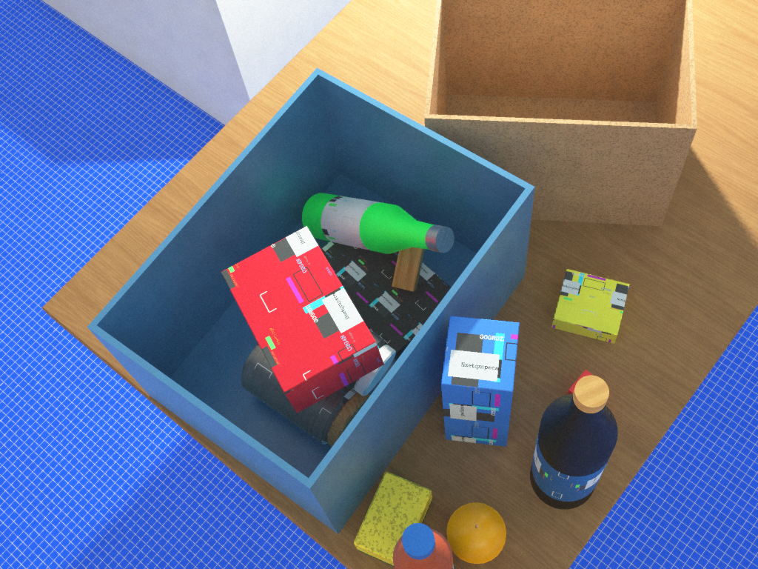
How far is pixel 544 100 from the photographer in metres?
1.349

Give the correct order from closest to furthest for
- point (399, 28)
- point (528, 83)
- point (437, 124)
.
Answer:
point (437, 124), point (528, 83), point (399, 28)

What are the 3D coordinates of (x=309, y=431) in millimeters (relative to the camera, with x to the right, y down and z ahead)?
(-81, 171, 1119)

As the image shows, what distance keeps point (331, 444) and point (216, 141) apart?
499 millimetres

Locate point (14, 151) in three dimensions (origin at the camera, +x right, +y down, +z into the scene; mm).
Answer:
(-894, -326, 2362)

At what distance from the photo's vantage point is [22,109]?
2417mm

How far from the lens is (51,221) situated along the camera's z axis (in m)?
2.264

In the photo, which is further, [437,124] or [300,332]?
[437,124]

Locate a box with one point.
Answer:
(303,319)

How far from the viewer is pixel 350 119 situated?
1.173m

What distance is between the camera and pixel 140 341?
1108 millimetres

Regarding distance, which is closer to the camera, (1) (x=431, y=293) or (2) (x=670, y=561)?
(1) (x=431, y=293)

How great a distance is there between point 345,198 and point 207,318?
0.231 metres

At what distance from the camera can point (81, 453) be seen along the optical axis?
6.595 ft

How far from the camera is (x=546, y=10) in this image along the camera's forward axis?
119.3 centimetres

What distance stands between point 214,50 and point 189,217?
104.4cm

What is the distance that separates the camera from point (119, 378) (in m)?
2.076

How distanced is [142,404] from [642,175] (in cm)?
127.2
